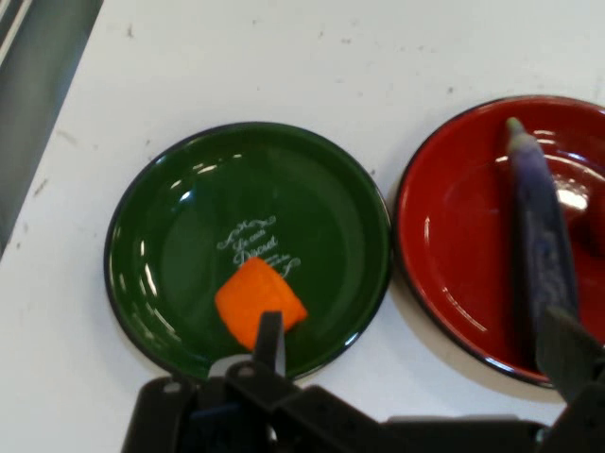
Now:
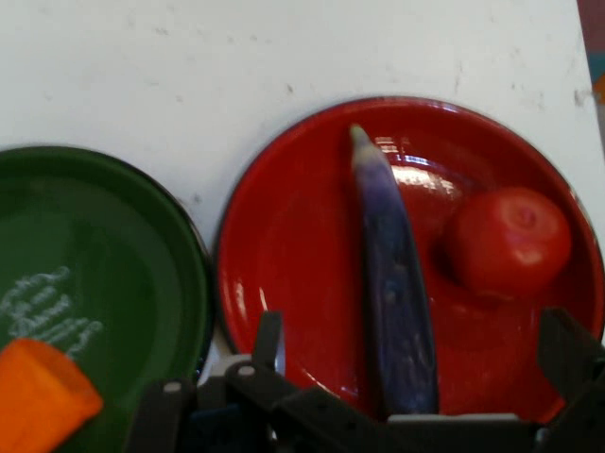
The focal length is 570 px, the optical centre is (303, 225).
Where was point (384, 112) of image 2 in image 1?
[537, 108]
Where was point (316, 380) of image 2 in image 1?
[471, 319]
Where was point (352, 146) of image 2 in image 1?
[508, 134]
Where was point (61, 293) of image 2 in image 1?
[271, 235]
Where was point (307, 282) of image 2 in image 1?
[464, 243]
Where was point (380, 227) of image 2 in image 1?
[533, 199]
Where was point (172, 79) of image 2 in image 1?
[354, 79]
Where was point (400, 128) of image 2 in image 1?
[550, 123]
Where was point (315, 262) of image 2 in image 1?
[471, 228]
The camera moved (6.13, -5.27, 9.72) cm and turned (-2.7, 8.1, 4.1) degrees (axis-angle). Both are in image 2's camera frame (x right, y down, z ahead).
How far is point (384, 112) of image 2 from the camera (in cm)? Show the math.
In image 1: (537, 108)
Lens distortion: small
Corrected for the turn = (537, 108) rotated by (2.7, -8.1, -4.1) degrees = (440, 73)
Disparity in x = 440 - 384 = 56 px
Pixels from centre = 440 - 303 = 137 px
Depth = (focal length × move right - pixels from centre × move ahead) / disparity = (570 × 6.13 - 137 × 9.72) / 56 = (3494.1 - 1331.64) / 56 = 2162.46 / 56 = 38.6 cm
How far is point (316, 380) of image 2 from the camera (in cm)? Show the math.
In image 1: (471, 319)
Lens distortion: small
Corrected for the turn = (471, 319) rotated by (2.7, -8.1, -4.1) degrees = (391, 280)
Disparity in y = 280 - 380 = -100 px
Pixels from centre = 280 - 225 = 55 px
Depth = (focal length × move down - pixels from centre × move ahead) / disparity = (570 × (-5.27) - 55 × 9.72) / (-100) = (-3003.9 - 534.6) / (-100) = -3538.5 / (-100) = 35.4 cm
